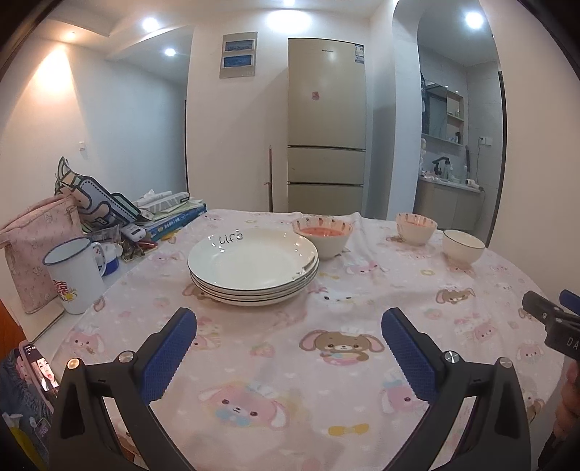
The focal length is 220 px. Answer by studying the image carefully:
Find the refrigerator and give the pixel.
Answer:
(326, 126)

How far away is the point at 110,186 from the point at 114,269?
8.353ft

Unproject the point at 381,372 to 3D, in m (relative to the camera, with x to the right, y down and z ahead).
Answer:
(0.096, 0.135, 0.192)

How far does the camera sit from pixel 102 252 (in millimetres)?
318

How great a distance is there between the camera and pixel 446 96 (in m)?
1.465

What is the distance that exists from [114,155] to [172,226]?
8.349 feet

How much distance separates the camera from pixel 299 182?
142.3 cm

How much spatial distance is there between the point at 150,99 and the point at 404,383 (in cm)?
392.0

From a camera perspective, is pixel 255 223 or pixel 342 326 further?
pixel 255 223

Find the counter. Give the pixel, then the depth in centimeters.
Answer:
(362, 398), 16.6 centimeters

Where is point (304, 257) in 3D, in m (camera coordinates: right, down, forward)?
(0.024, 0.022, 0.378)

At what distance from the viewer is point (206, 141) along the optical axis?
1721 mm

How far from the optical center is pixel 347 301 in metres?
0.297

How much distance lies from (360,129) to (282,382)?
148.0 cm

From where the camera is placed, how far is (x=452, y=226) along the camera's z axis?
1.633m

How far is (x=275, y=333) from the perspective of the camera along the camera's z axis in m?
0.249

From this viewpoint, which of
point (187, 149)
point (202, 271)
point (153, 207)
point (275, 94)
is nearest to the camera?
point (202, 271)

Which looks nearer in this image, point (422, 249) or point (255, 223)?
point (422, 249)

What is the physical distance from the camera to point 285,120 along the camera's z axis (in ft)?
5.469
